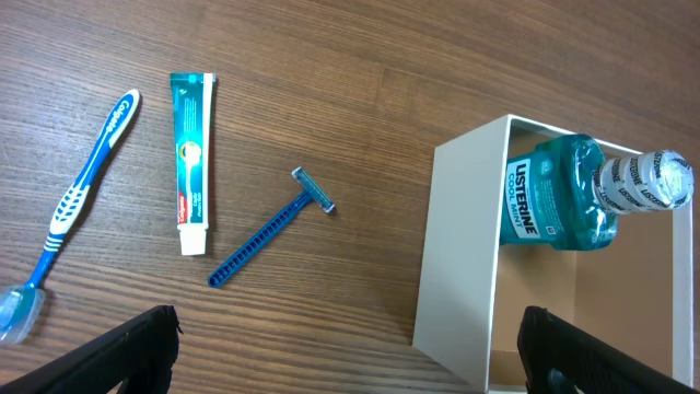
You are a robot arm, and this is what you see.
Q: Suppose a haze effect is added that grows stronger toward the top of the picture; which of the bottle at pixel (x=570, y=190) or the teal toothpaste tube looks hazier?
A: The teal toothpaste tube.
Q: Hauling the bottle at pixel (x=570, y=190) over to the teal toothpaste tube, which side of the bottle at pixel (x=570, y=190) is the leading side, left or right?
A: Left.
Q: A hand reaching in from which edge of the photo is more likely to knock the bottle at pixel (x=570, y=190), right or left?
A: Right.
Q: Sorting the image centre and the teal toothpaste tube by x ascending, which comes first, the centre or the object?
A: The object.
